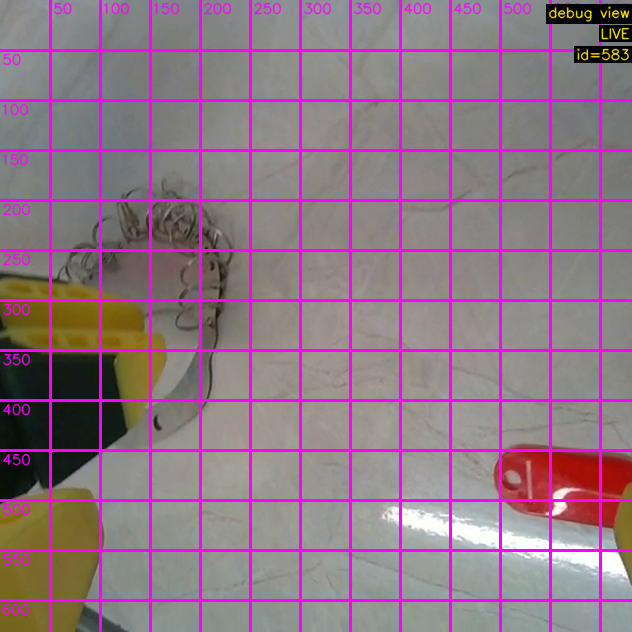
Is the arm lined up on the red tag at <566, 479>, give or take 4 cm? no
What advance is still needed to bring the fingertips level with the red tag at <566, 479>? Close to 5.6 cm.
